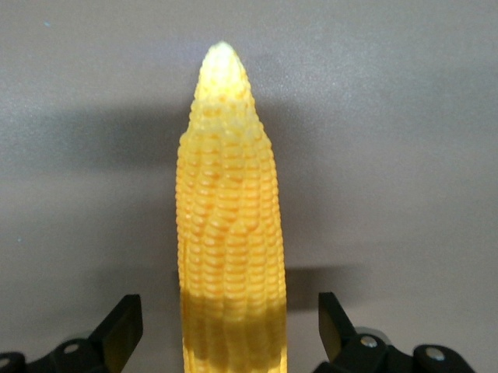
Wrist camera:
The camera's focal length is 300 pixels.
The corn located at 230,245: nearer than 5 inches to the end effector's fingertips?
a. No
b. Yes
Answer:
b.
